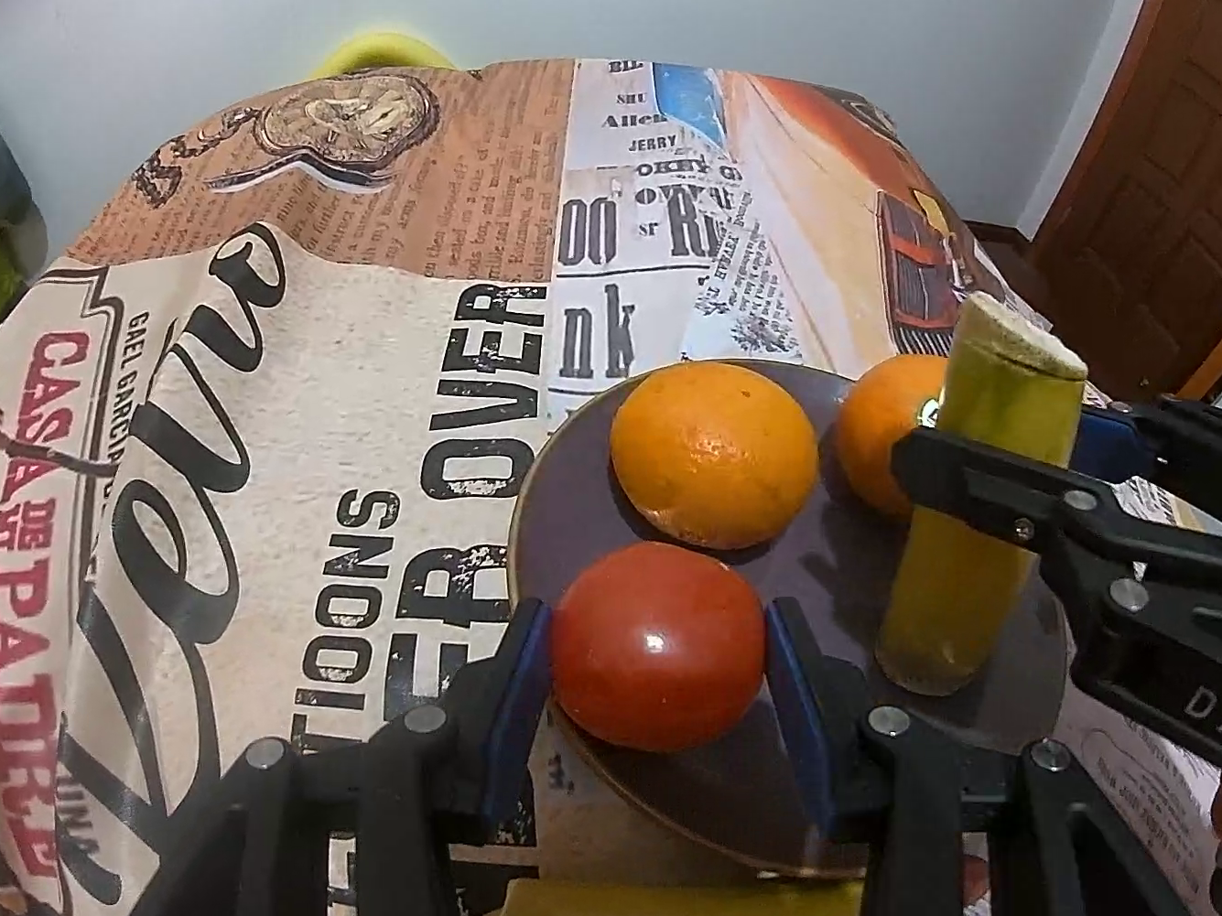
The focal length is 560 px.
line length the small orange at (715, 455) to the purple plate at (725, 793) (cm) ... 9.0
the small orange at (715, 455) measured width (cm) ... 6.0
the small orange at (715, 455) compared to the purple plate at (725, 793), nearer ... purple plate
